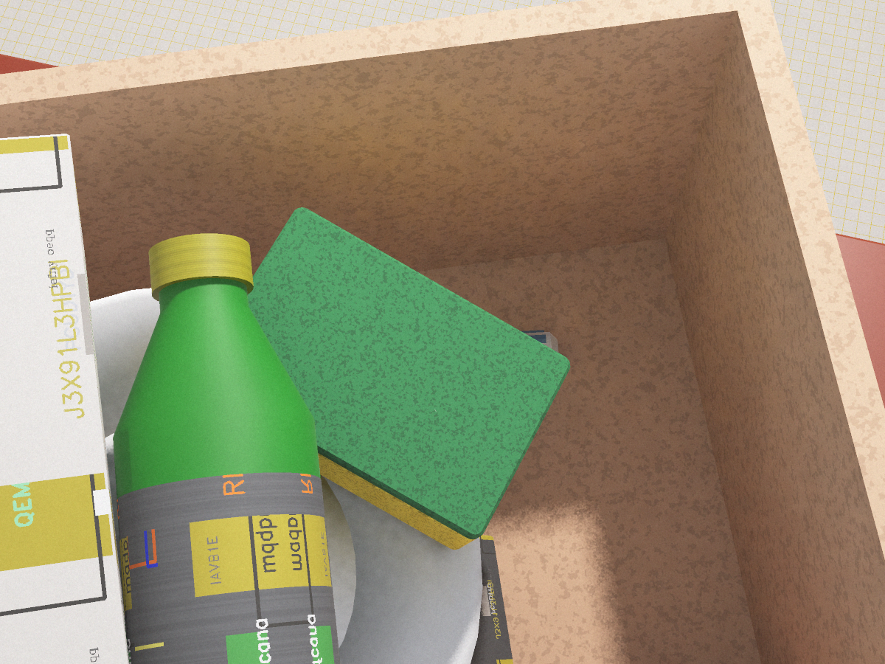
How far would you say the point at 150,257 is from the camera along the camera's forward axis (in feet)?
1.301

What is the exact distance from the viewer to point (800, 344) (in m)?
0.414

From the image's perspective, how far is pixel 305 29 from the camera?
5.344ft

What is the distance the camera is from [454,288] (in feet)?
1.903

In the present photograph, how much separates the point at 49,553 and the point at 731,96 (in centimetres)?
27.0

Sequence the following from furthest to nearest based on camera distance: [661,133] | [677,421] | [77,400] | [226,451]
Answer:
[677,421]
[661,133]
[226,451]
[77,400]

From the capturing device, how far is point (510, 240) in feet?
1.861

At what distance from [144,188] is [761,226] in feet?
0.713

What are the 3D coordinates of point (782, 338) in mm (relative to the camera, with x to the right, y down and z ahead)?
(110, 2, 432)

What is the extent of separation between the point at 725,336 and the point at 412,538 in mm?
143

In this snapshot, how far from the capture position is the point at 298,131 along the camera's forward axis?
46.3 centimetres

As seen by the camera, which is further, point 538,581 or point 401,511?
point 538,581

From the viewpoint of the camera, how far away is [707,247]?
1.685 ft

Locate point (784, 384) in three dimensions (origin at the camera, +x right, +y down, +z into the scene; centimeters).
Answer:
(11.1, 1.7, 43.7)

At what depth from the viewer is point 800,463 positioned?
16.98 inches

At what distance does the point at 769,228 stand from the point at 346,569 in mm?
181

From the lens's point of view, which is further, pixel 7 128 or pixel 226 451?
pixel 7 128
